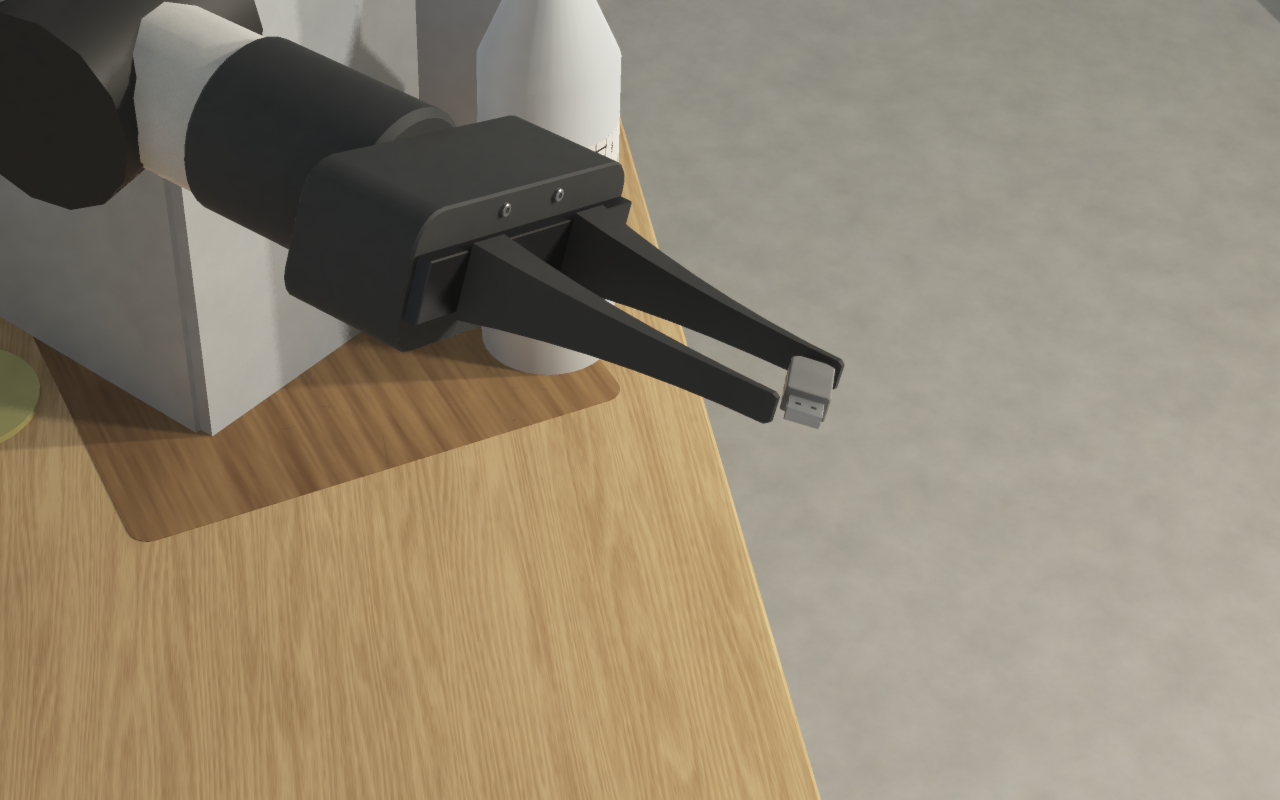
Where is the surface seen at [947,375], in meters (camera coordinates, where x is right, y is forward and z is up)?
(0.365, 2.684, 0.029)

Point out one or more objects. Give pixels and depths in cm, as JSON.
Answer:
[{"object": "plug", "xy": [807, 391], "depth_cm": 74.2}]

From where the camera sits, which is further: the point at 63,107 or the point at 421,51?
the point at 421,51

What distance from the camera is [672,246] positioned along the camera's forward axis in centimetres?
286.4

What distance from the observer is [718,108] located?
311.1 centimetres

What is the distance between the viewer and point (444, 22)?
1.390 meters

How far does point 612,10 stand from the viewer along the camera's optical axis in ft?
10.833

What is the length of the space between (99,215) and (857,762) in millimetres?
1242

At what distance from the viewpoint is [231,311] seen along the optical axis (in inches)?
47.08

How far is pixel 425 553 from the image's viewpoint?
1.165 metres

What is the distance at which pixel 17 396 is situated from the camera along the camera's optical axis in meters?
1.243

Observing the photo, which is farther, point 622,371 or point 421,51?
point 421,51

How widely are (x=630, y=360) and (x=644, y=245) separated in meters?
0.075

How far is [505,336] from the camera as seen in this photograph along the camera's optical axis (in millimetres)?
1268

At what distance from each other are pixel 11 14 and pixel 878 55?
2.499 m

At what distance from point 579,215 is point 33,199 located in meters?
0.503

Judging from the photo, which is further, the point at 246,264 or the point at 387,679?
the point at 246,264

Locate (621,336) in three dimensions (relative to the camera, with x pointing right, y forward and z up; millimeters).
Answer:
(-6, 748, 21)
